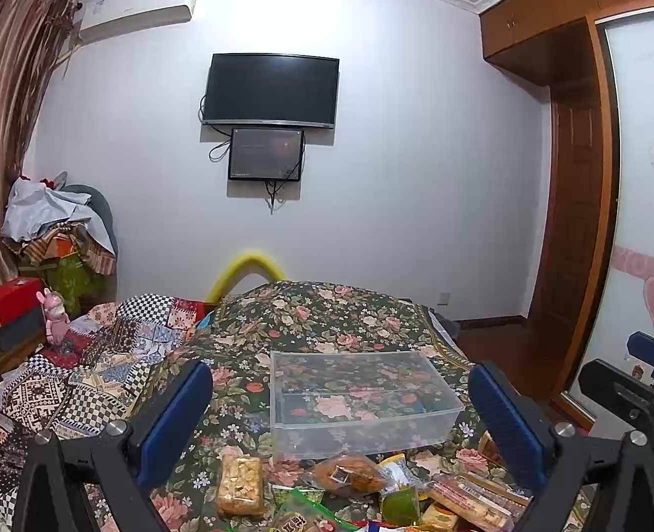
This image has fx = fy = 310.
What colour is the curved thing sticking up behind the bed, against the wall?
The curved thing behind the bed is yellow.
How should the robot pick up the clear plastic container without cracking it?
Grip it gently by its sides, keep it level and avoid squeezing the thin walls too hard.
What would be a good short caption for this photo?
Robot grippers facing a cluttered bed
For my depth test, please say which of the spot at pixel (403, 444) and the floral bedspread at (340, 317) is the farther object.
the floral bedspread at (340, 317)
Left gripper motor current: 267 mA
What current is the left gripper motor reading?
The left gripper motor current reads 267 mA.
